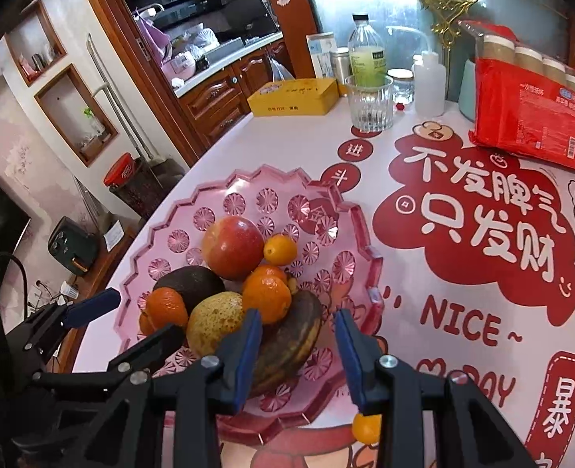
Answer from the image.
Input: What is the distance between the table @ 297,144 and pixel 310,52, measured point to point? A rough figure will do. Spell it out.
Output: twenty-eight centimetres
Input: What is the distance between pixel 303,182 and pixel 319,234, measured point to point? A rough figure will do. Spell it out.
Output: six centimetres
Input: What is the distance between pixel 115,311 and pixel 332,171, measured point to point? A rough figure will do. Spell it out.
Output: forty-one centimetres
Input: What is the distance between pixel 364,409 and pixel 387,198, measured point to point? A rough figure will do. Spell it out.
Output: twenty-seven centimetres
Input: How far off is pixel 310,52 from whoever took this picture? A rough figure will do. Spell it out.
Output: forty-six centimetres
Input: What's the distance from my viewpoint to pixel 387,198? A rough figure will do. Spell it out.
Output: twenty-nine centimetres
